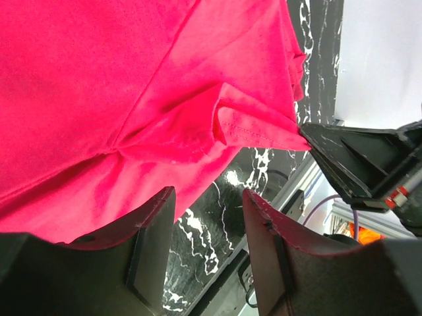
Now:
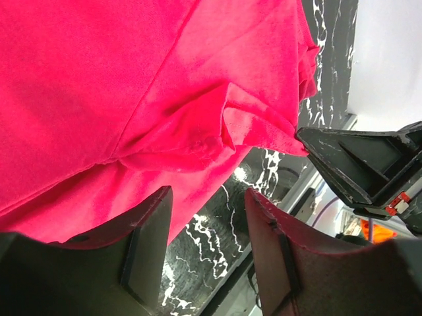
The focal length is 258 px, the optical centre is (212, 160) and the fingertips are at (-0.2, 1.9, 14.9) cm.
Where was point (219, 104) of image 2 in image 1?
[213, 101]
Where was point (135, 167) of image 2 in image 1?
[133, 158]
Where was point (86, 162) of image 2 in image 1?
[89, 151]
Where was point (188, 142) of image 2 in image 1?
[182, 137]
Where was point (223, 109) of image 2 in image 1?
[216, 106]
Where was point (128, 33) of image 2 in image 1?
[131, 36]
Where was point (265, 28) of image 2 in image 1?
[254, 34]
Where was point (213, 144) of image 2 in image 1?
[205, 138]
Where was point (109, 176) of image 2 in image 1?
[109, 166]
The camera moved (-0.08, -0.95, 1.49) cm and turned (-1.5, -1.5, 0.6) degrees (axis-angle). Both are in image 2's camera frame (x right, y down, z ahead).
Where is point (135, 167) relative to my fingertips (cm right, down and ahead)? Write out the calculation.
Same point in image 1: (133, 158)
Lens distortion: small
With the camera's turn undone = (133, 158) rotated by (1.5, 1.5, -0.6) degrees = (140, 152)
Disparity in y = 152 - 167 = -15 px
Pixels from centre = 152 - 160 = -8 px
Depth = (focal length * move down - pixels from centre * move ahead) / disparity = (258 * (-0.95) - (-8) * 1.49) / (-15) = (-245.1 - (-11.92)) / (-15) = -233.18 / (-15) = 15.5 cm
Right of the camera = (x - centre x) * depth / focal length = (135 - 212) * 15.5 / 258 = -4.6 cm
Down from the camera = (y - centre y) * depth / focal length = (167 - 160) * 15.5 / 258 = 0.4 cm
Offset = (right, down, depth) - fingertips = (-4.6, 0.4, 15.5) - (-0.2, 1.9, 14.9) = (-4.4, -1.5, 0.6) cm
Would the fingertips close on that exact spot? maybe
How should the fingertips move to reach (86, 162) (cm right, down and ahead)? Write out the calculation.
Same point in image 1: (89, 151)
Lens distortion: small, but the shift is too small to rely on once the turn is undone
Depth ~ 14.6 cm
Right of the camera = (x - centre x) * depth / focal length = (86 - 212) * 14.6 / 258 = -7.1 cm
Down from the camera = (y - centre y) * depth / focal length = (162 - 160) * 14.6 / 258 = 0.1 cm
Offset = (right, down, depth) - fingertips = (-7.1, 0.1, 14.6) - (-0.2, 1.9, 14.9) = (-6.9, -1.8, -0.3) cm
Would the fingertips close on that exact spot? no
